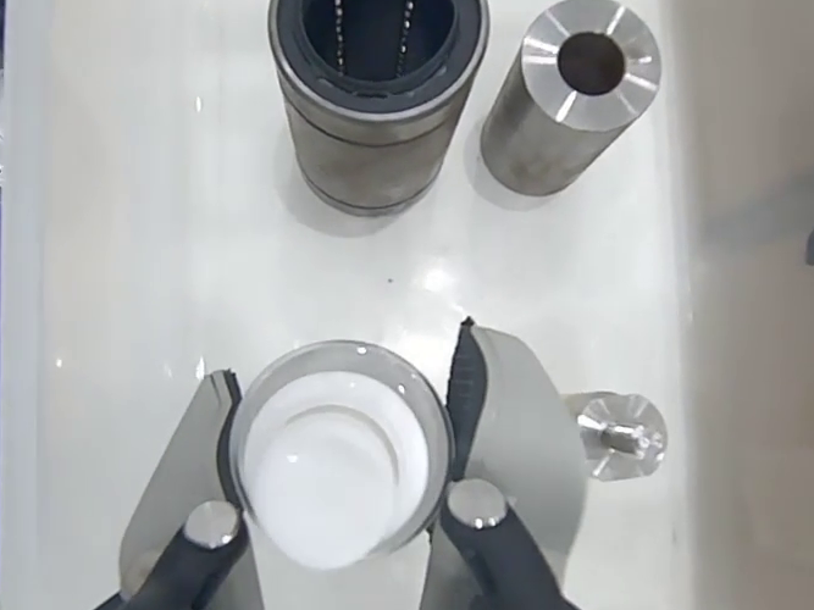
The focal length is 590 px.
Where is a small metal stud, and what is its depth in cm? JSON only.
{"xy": [619, 434], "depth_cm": 15.0}
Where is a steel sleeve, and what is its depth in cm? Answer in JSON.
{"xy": [568, 98], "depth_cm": 14.9}
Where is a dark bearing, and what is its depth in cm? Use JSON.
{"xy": [376, 83], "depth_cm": 13.0}
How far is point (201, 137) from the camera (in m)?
0.201
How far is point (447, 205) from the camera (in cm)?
20.1
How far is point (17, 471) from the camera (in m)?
0.098
